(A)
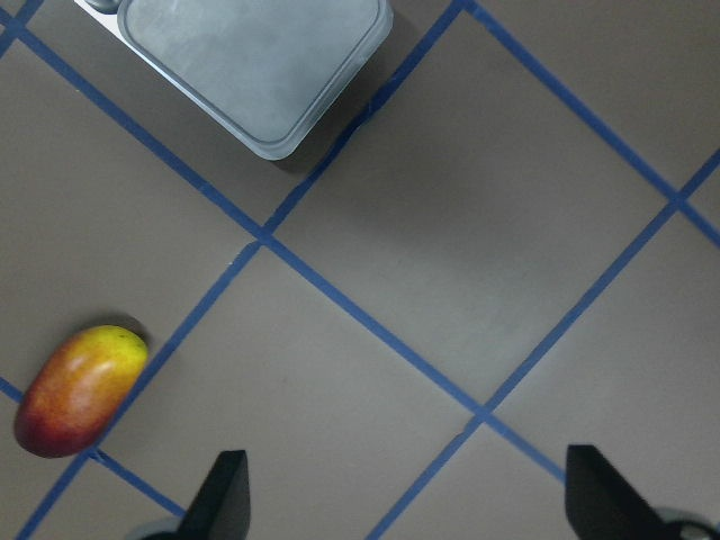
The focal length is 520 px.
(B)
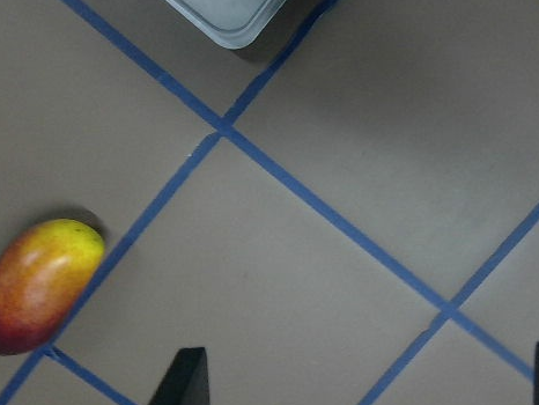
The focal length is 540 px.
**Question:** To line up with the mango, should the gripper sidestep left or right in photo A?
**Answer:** left

